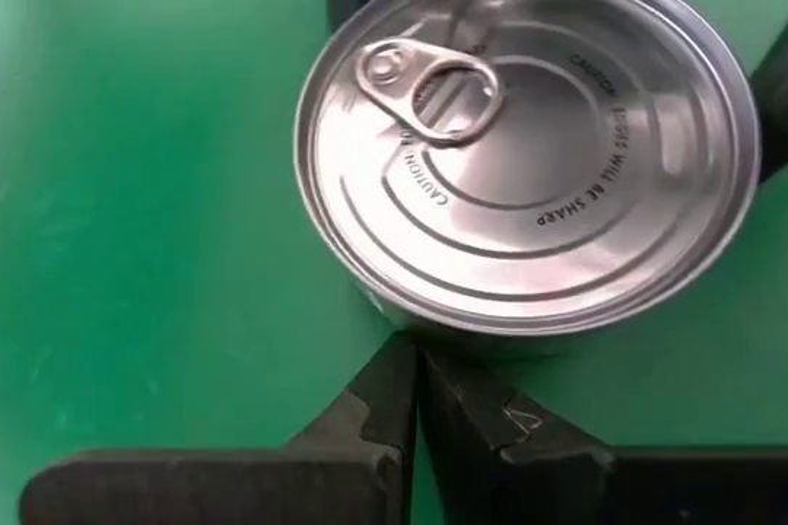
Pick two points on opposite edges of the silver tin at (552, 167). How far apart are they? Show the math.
True span ≈ 8.4 cm
Edge pixels: (296, 167), (758, 167)
Span in the image = 758 - 296 = 462 px
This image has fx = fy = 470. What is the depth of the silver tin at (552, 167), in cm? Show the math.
Distance from the camera = focal length × true span / span in the image = 470 × 8.4 / 462 = 8.5 cm
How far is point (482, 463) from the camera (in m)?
0.06
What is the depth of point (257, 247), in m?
0.12
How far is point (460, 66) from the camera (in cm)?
9.6
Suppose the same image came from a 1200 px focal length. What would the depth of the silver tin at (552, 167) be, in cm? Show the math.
Distance from the camera = focal length × true span / span in the image = 1200 × 8.4 / 462 = 21.8 cm
